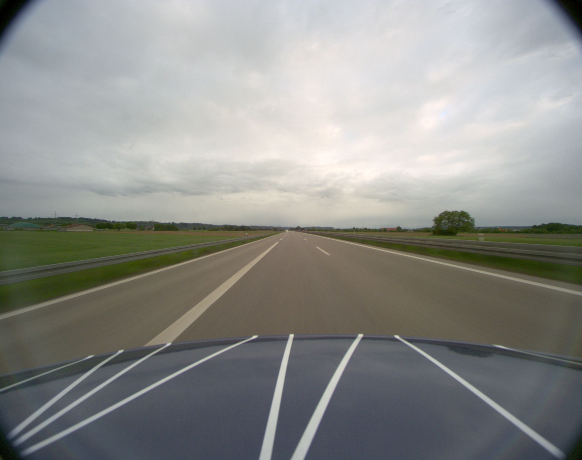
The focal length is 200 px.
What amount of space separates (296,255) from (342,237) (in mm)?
19250

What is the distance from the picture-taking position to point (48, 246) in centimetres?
2564

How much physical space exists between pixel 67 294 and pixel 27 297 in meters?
0.70

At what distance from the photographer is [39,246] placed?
2644cm

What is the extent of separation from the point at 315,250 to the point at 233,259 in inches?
254

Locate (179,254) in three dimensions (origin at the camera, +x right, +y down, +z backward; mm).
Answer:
(-6356, 1230, -11547)

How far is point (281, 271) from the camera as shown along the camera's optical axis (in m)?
8.16

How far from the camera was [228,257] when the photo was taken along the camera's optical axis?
12989mm

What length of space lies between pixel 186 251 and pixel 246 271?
5796 millimetres

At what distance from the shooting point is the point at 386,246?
1680 cm

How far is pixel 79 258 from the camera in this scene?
609 inches

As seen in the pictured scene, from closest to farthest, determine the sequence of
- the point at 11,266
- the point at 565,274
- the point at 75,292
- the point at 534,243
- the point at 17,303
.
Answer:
the point at 17,303 → the point at 75,292 → the point at 565,274 → the point at 11,266 → the point at 534,243

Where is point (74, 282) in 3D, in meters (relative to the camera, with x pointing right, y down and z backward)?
(-6.51, 1.51, -6.12)

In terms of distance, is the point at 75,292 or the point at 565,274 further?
the point at 565,274

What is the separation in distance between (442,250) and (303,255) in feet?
24.2

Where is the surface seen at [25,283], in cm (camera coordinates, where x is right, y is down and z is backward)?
(-649, 123, -497)

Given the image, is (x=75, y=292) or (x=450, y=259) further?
(x=450, y=259)

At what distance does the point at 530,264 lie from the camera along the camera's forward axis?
6.46 metres

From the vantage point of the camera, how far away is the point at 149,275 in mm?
8190

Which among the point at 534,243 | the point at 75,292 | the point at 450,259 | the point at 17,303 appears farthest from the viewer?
the point at 534,243

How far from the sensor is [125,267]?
855 centimetres

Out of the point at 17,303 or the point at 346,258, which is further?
the point at 346,258

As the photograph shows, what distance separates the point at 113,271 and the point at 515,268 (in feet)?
47.7
